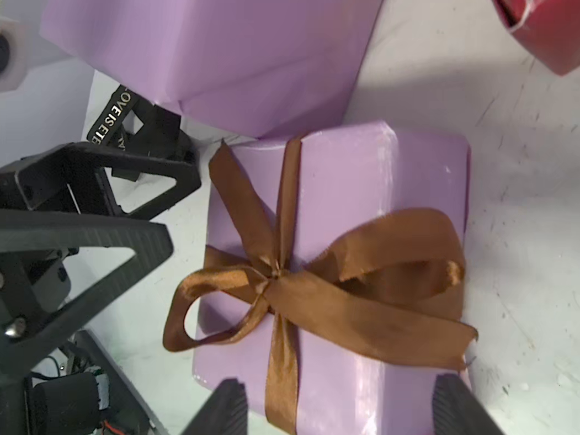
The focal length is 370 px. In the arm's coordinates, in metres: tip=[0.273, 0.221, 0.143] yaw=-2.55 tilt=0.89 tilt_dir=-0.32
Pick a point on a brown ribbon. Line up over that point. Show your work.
Brown ribbon: pixel (376, 295)
Spot straight below the gripper: (442, 348)
Gap right in the picture ≈ -0.017 m
Gap up in the picture ≈ 0.020 m
Picture right, in the arm's axes = (cos(yaw), sin(yaw)) = (cos(-2.55), sin(-2.55)) = (-0.830, -0.558)
Picture up, in the arm's axes = (-sin(yaw), cos(yaw)) = (0.558, -0.830)
Move = gap right × picture right + gap up × picture up = -0.017 × (-0.830, -0.558) + 0.020 × (0.558, -0.830) = (0.025, -0.007) m
New position = tip + move = (0.273, 0.221) + (0.025, -0.007) = (0.298, 0.214) m
Distance to move = √(0.025² + (-0.007)²) = 0.026 m
Lined up already (within 0.02 m)? 0.026 ≥ 0.02, so no
